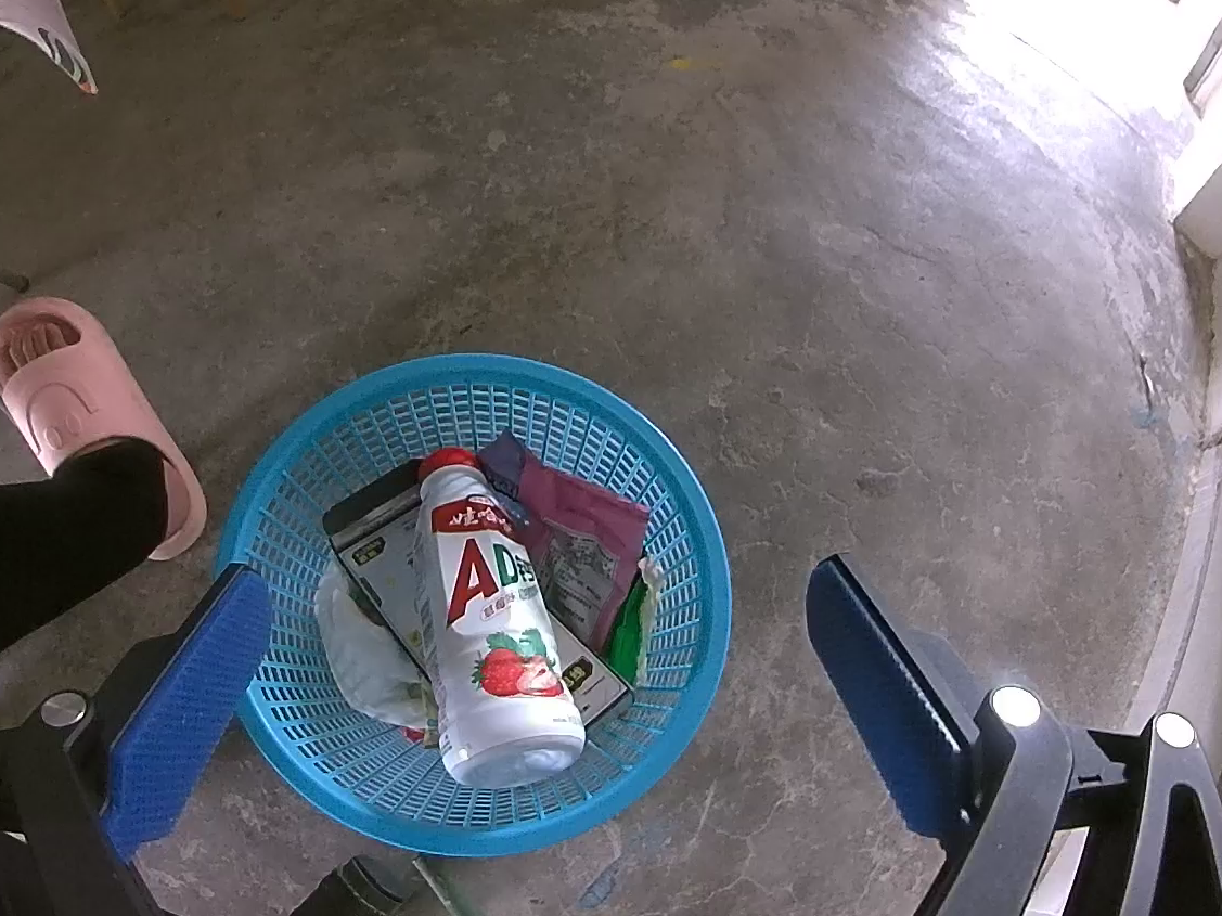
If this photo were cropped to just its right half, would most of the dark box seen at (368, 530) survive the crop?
no
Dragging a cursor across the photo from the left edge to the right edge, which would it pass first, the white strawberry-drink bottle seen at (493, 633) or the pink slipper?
the pink slipper
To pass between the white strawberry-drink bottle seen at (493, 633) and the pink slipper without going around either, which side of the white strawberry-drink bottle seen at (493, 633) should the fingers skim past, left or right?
left
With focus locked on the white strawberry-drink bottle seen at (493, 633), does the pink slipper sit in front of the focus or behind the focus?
behind the focus
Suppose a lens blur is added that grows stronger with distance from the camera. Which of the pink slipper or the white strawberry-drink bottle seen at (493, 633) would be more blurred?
the pink slipper
